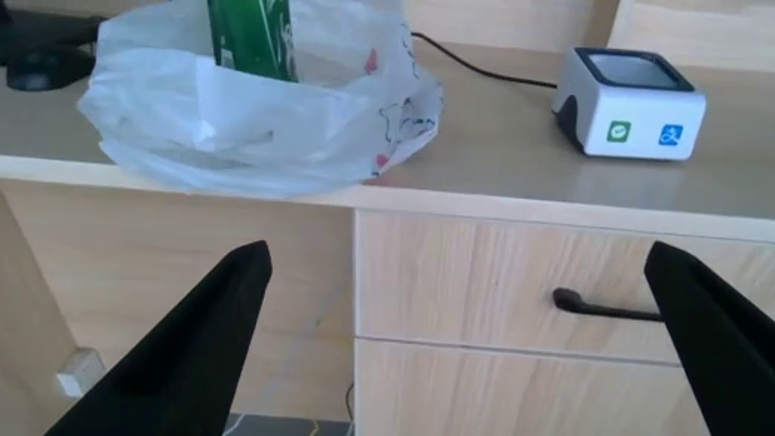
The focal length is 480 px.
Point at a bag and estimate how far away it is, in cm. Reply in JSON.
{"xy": [214, 128], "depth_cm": 23.6}
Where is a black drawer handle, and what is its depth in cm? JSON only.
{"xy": [566, 297], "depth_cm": 39.1}
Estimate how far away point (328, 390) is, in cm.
114.0
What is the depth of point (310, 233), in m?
0.88
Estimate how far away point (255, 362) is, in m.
1.11
